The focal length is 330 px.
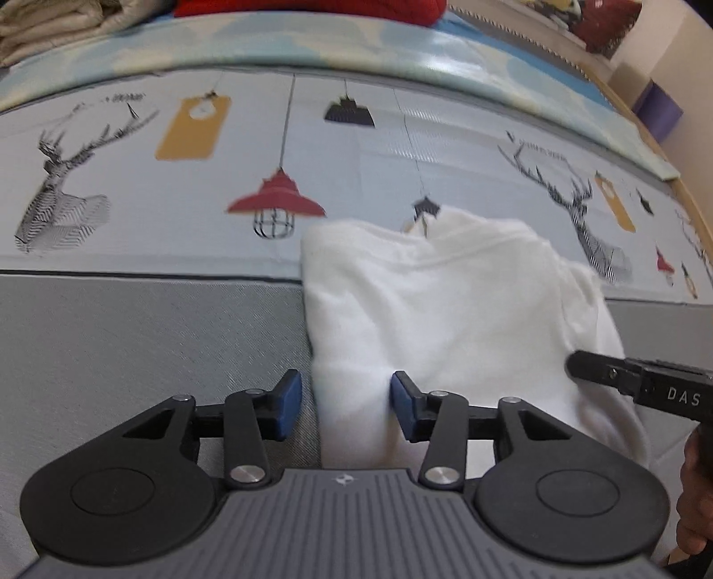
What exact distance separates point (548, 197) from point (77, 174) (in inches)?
21.23

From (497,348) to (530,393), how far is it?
0.036 meters

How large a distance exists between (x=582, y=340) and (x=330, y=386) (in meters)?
0.168

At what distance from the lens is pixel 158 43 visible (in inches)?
14.77

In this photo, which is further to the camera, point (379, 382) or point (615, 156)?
point (615, 156)

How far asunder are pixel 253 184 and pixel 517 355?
0.239 m

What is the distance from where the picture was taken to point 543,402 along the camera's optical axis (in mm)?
171

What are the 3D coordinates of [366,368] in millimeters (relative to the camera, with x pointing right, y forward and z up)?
(9, 155, -33)

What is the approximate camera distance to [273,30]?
16.65 inches

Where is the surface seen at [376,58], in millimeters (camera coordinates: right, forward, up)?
(44, 403, 361)

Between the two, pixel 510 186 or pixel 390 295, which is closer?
pixel 390 295

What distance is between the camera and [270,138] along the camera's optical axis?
294mm

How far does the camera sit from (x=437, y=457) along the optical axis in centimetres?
6.5

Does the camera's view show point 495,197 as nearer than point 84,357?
No

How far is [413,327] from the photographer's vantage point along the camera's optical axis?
0.173 m

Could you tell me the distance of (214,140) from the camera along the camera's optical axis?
0.281 meters

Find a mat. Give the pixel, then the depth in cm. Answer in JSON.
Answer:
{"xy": [134, 337], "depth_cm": 18.8}

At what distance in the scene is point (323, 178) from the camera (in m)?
0.280

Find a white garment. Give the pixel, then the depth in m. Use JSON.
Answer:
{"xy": [446, 321], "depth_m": 0.180}
